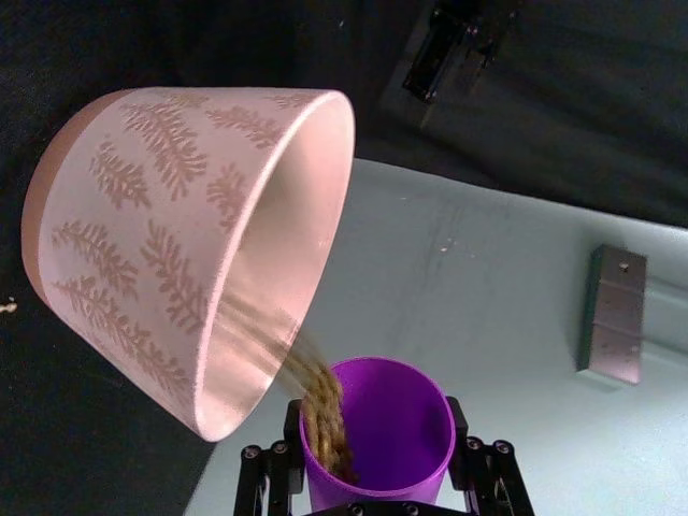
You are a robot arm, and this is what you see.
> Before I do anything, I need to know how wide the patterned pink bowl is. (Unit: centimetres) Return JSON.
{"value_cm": 13.4}
